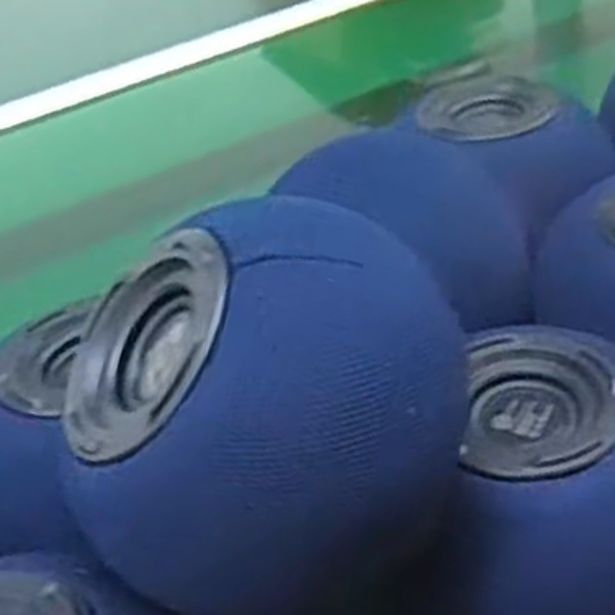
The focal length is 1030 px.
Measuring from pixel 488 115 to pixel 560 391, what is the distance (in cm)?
22.8

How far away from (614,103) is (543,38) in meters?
0.573

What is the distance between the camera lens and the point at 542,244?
0.477 metres

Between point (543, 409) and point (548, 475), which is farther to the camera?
point (543, 409)

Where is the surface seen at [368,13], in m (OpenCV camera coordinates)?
(0.064, -0.306, 1.074)

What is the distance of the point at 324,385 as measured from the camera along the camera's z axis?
1.058ft

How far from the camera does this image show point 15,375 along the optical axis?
0.435m

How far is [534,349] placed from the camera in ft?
1.237

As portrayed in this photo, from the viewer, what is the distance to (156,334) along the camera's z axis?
0.337 metres

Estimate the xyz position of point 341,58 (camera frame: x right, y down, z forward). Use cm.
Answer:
(3.5, -26.0, 107.8)

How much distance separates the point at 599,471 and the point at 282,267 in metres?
0.129

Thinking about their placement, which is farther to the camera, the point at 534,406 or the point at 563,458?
the point at 534,406

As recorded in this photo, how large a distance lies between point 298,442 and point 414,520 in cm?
4.8

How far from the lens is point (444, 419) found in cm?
33.2

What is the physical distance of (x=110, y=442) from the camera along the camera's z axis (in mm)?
307

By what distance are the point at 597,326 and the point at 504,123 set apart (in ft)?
0.437

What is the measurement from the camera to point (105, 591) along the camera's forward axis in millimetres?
331

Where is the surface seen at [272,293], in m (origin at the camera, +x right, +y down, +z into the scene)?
(-0.010, -0.004, 0.310)

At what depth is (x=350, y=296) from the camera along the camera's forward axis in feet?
1.049

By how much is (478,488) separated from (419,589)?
0.040 meters
